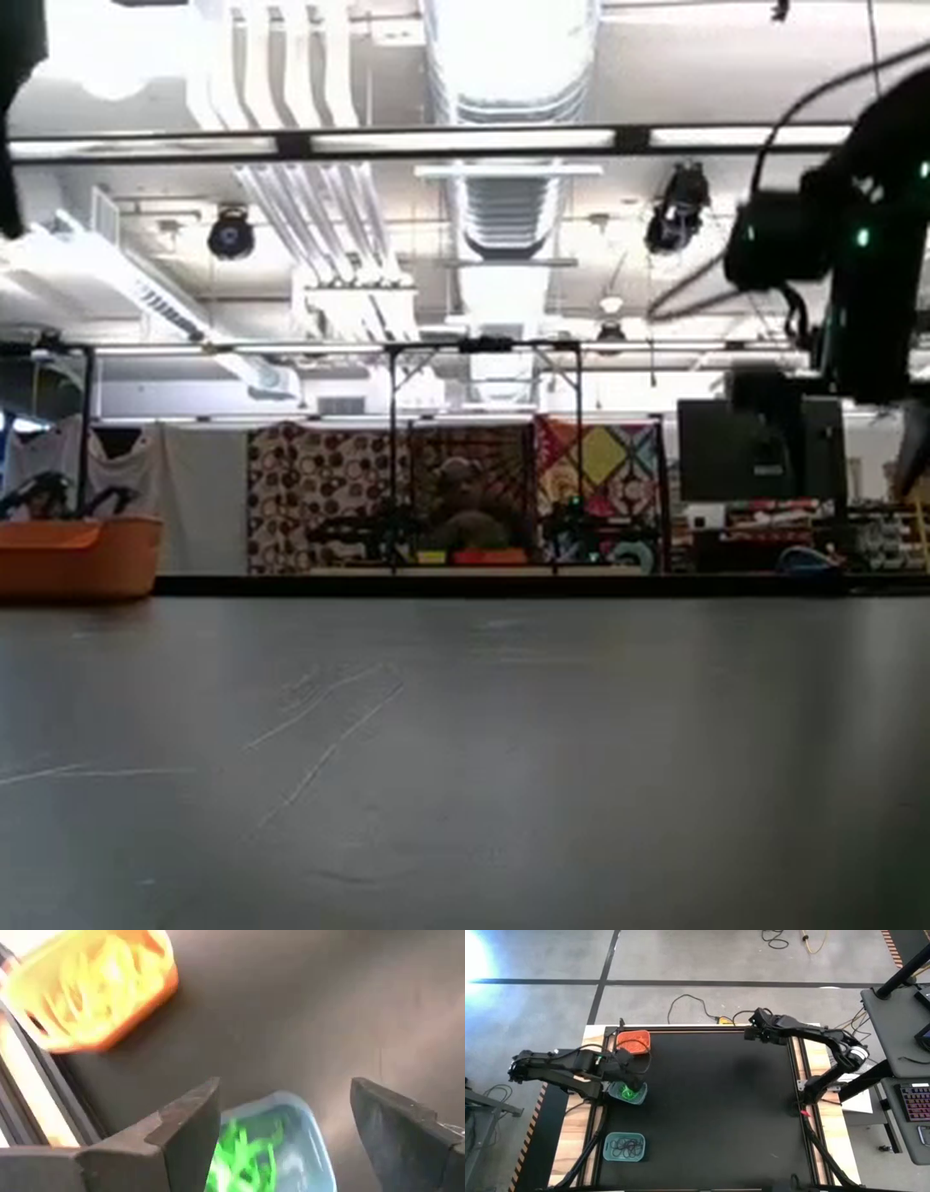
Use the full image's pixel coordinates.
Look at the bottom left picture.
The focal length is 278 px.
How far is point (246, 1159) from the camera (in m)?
0.26
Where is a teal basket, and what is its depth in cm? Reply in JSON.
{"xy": [307, 1132], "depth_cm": 25.7}
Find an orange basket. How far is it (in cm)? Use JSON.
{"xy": [88, 978], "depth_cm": 29.7}
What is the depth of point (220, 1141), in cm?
26.2
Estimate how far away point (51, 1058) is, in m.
0.30
